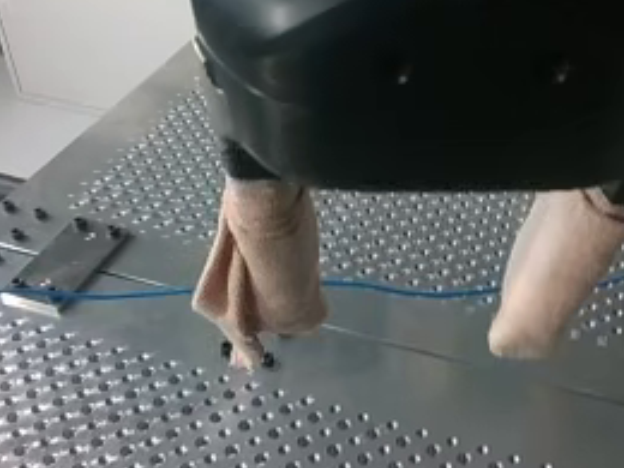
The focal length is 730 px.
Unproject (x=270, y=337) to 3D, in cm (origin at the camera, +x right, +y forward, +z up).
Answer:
(-3.0, 53.1, -7.5)

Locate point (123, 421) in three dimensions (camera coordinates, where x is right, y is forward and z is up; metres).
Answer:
(-0.119, 0.474, -0.120)

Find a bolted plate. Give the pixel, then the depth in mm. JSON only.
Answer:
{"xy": [61, 267], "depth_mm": 584}

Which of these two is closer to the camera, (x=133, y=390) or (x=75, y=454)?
(x=75, y=454)

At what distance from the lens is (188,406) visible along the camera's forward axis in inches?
19.05

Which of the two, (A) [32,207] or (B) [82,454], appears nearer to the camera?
(B) [82,454]

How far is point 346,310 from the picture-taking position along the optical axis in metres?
0.552

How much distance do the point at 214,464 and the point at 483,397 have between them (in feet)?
0.597

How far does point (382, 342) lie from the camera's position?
0.527m

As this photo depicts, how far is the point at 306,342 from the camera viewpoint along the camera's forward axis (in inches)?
20.73

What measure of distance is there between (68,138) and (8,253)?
57.98 inches

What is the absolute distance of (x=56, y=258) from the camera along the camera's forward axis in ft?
1.942

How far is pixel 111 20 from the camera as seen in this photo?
187.2 centimetres

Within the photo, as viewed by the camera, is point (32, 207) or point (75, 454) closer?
point (75, 454)

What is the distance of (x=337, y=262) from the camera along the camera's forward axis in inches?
23.45

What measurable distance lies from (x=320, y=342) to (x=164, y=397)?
114 mm

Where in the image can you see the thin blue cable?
(399, 289)

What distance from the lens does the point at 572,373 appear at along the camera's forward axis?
50.1 centimetres

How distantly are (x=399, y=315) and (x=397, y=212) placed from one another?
132mm
